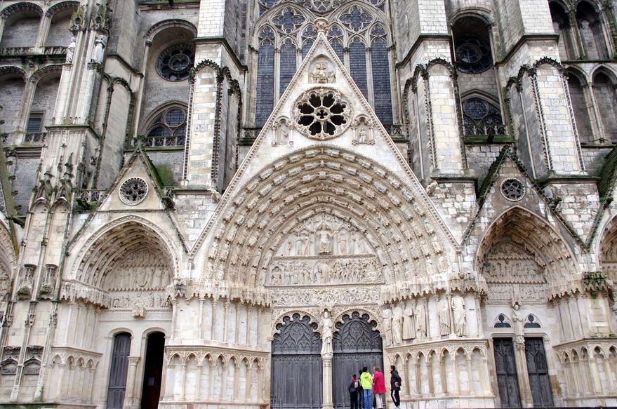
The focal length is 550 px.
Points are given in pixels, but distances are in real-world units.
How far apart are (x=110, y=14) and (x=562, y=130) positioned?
14.6 m

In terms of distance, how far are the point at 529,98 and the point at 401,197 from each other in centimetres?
498

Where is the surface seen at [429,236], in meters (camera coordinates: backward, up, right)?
(-14.48, -0.86, 3.21)

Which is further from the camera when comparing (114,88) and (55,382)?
(114,88)

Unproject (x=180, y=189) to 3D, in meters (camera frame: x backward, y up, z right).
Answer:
(-14.86, 0.42, -3.47)

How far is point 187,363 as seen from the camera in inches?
535

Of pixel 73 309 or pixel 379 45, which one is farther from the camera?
pixel 379 45

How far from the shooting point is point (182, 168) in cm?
1686

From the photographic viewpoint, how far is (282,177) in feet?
51.3

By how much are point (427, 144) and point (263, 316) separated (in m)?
6.67

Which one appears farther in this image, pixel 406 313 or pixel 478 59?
pixel 478 59

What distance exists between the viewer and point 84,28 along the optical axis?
17.4 meters

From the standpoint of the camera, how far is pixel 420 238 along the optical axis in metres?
14.7

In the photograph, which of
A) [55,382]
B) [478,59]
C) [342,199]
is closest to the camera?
[55,382]

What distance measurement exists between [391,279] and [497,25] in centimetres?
975

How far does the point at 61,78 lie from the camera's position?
16937 millimetres

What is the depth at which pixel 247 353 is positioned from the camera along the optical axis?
14.5m

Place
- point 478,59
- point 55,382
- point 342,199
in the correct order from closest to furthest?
point 55,382 → point 342,199 → point 478,59

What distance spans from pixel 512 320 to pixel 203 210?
885cm

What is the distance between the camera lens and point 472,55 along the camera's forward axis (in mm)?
19552

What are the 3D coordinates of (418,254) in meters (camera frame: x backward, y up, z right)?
(-14.70, -1.34, 2.95)

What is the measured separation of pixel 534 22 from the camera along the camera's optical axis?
54.8 ft

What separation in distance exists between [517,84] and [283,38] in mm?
8489
